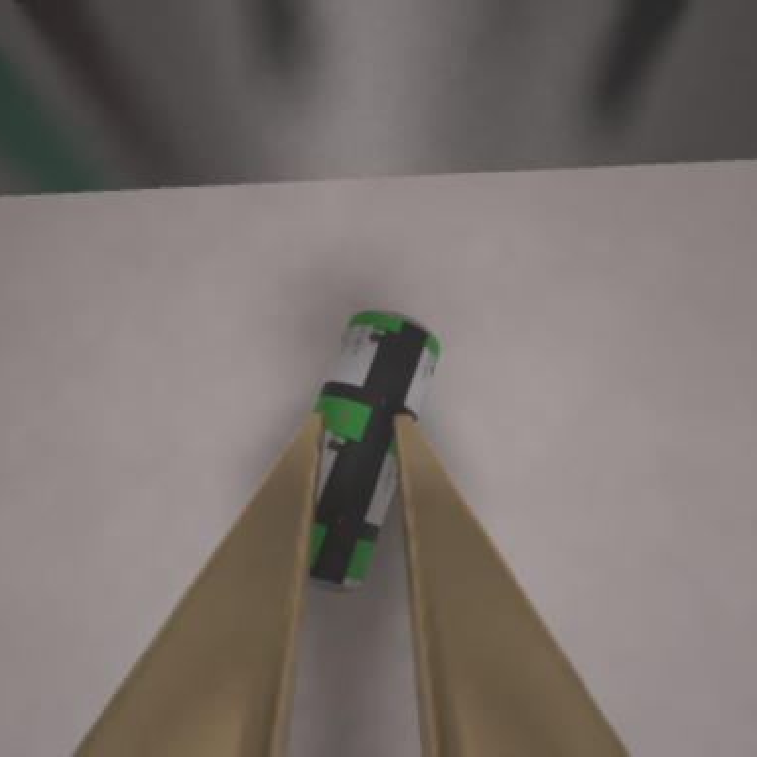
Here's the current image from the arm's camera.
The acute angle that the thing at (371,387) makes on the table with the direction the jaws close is 71°.
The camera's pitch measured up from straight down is 18°.
